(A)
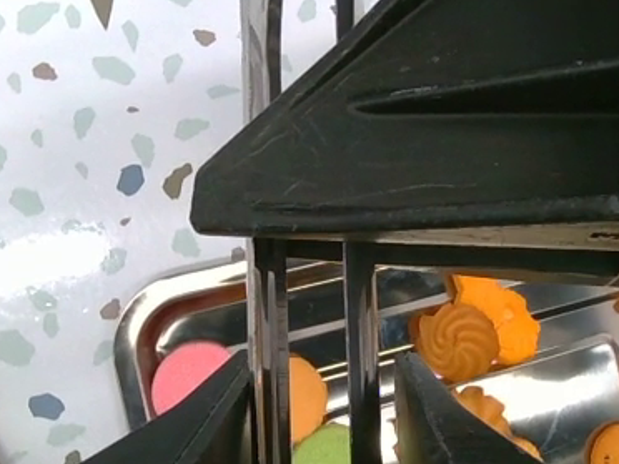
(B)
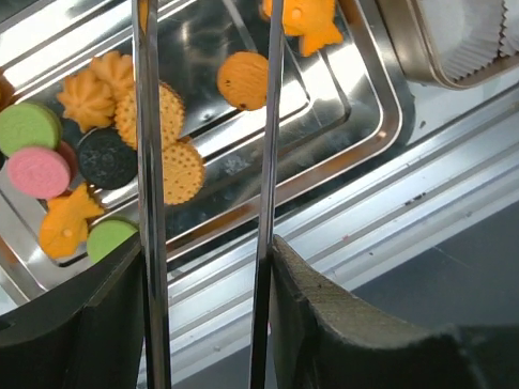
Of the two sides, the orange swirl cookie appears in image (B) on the left.
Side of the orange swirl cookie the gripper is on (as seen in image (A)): left
